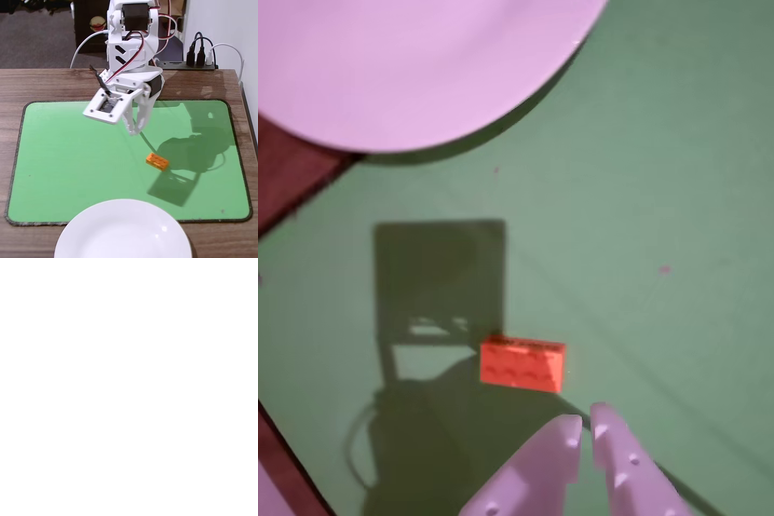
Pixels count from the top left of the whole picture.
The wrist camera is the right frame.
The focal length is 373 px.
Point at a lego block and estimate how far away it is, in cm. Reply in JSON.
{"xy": [523, 362], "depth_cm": 15.5}
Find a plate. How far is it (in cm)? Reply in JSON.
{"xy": [389, 65], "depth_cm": 15.5}
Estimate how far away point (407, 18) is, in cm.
15.5
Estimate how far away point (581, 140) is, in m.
0.151
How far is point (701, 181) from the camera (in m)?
0.143
